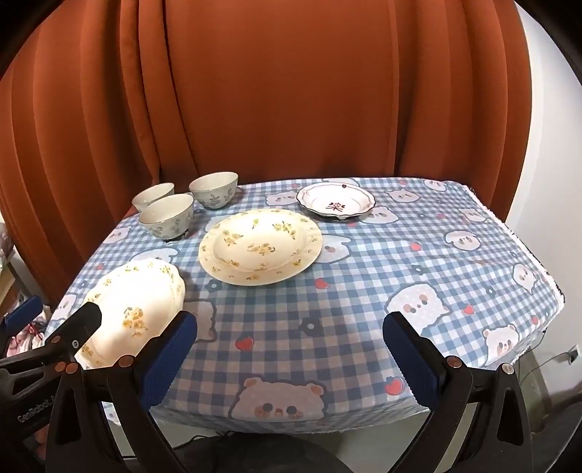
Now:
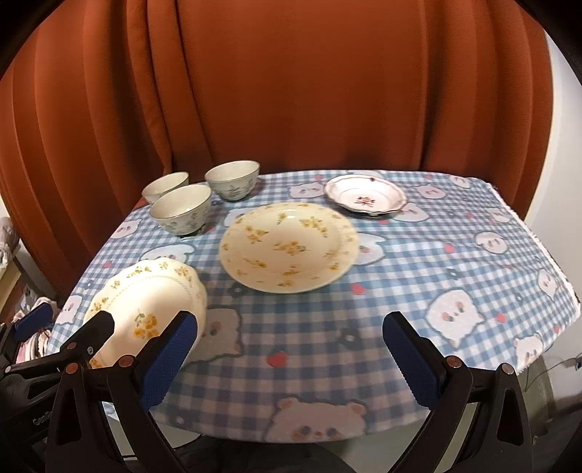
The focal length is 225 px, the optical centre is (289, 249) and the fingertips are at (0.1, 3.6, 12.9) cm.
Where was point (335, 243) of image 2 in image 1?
[301, 243]
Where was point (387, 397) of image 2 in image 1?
[344, 380]
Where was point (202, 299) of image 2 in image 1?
[181, 292]
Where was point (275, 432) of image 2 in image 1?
[240, 408]
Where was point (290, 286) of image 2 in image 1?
[257, 280]
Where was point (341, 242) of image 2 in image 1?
[305, 242]
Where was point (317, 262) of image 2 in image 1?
[284, 260]
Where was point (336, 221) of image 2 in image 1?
[304, 224]
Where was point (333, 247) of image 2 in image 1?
[299, 247]
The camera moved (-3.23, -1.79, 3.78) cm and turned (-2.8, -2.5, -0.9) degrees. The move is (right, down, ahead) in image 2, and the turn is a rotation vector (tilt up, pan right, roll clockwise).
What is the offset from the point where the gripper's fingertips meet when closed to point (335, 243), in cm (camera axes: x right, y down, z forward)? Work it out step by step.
Same point in image 1: (301, 243)
Lens distortion: small
Corrected for the turn = (301, 243) rotated by (2.8, 2.5, 0.9) degrees = (311, 232)
Parallax in x = 311 − 335 = -24 px
Pixels from centre = 311 − 289 = 22 px
Depth = (focal length × move right − pixels from centre × move ahead) ÷ parallax = (225 × (-3.23) − 22 × 3.78) ÷ (-24) = (-726.75 − 83.16) ÷ (-24) = -809.91 ÷ (-24) = 33.7 cm
Right of the camera = (x − centre x) × depth ÷ focal length = (335 − 289) × 33.7 ÷ 225 = 6.9 cm
Down from the camera = (y − centre y) × depth ÷ focal length = (243 − 249) × 33.7 ÷ 225 = -0.9 cm
Offset = (right, down, depth) − fingertips = (6.9, -0.9, 33.7) − (0.1, 3.6, 12.9) = (6.8, -4.5, 20.8) cm
Would the fingertips close on that exact spot? no
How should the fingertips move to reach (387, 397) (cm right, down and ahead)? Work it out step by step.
Same point in image 1: (344, 380)
Lens distortion: too large to triangulate
Estimated depth ≈ 18.0 cm
Right of the camera ≈ 10.2 cm
Down from the camera ≈ 15.4 cm
Offset = (right, down, depth) − fingertips = (10.2, 15.4, 18.0) − (0.1, 3.6, 12.9) = (10.1, 11.8, 5.1) cm
Would the fingertips close on that exact spot? no
